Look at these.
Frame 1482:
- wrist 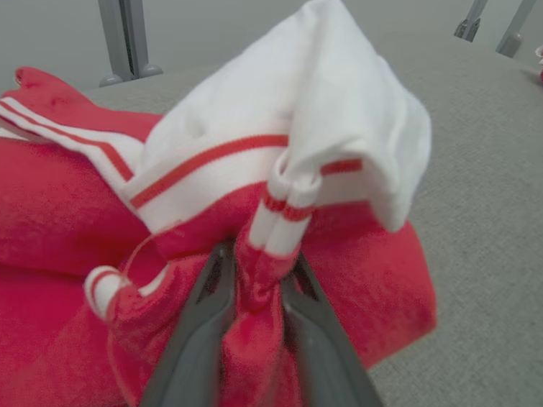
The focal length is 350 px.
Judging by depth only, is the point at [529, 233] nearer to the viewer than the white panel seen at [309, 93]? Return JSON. {"estimate": false}
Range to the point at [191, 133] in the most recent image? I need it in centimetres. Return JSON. {"estimate_cm": 8.8}
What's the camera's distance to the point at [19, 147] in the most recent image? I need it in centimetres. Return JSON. {"estimate_cm": 13.1}
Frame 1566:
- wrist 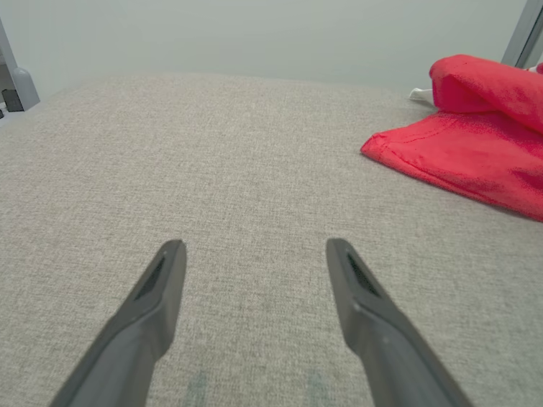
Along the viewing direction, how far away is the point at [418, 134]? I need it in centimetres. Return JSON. {"estimate_cm": 26.7}
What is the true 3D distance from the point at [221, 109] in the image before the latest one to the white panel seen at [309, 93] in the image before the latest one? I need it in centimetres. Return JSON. {"estimate_cm": 2.3}
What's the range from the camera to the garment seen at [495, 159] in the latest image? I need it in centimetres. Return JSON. {"estimate_cm": 22.2}
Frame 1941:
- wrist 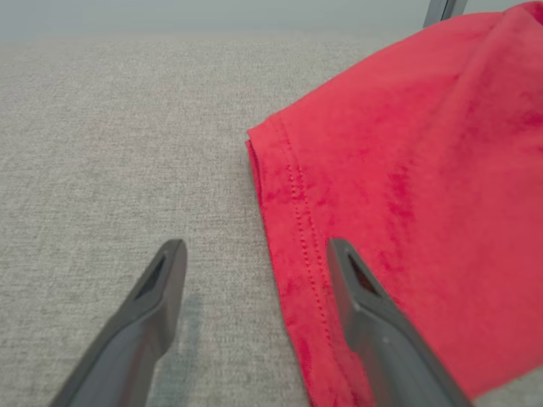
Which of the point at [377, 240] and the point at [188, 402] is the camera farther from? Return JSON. {"estimate": "point at [377, 240]"}
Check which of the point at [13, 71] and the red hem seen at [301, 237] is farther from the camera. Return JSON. {"estimate": "point at [13, 71]"}
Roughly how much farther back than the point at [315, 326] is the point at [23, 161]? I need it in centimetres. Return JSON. {"estimate_cm": 6.1}
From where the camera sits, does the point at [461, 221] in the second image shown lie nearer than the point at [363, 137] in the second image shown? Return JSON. {"estimate": true}
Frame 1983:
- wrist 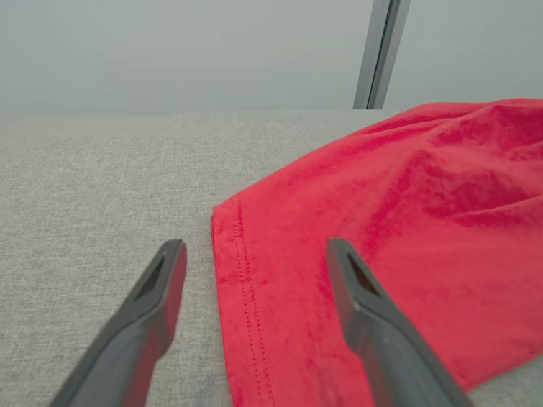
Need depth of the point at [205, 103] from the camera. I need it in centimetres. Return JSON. {"estimate_cm": 64.2}
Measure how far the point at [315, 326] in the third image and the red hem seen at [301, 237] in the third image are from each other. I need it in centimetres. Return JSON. {"estimate_cm": 3.1}
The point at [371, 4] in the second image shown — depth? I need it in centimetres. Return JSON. {"estimate_cm": 58.3}
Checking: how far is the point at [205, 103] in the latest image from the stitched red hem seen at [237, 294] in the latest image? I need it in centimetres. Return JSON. {"estimate_cm": 53.0}
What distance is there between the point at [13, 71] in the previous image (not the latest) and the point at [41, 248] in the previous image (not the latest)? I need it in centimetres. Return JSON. {"estimate_cm": 19.6}
